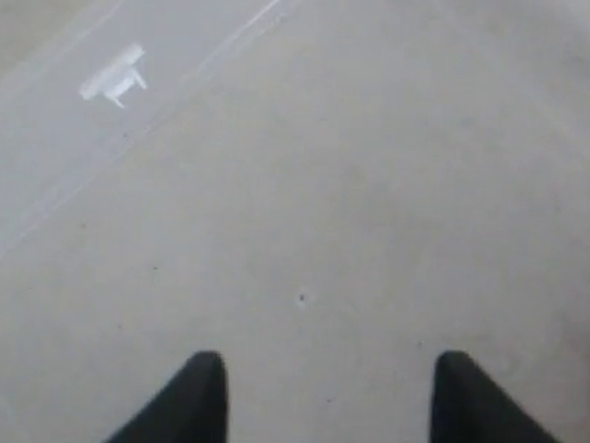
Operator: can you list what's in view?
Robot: two dark gripper fingers, a pale grey surface, a white mark, a few dark specks
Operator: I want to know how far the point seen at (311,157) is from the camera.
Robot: 0.278 m
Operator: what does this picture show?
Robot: a blurry close view of a mostly bare, pale grey surface with a few dark specks and a white mark, with two dark gripper tips at the bottom edge.
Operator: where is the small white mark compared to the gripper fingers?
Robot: it's on the pale surface, above and to the left of the gripper fingers.
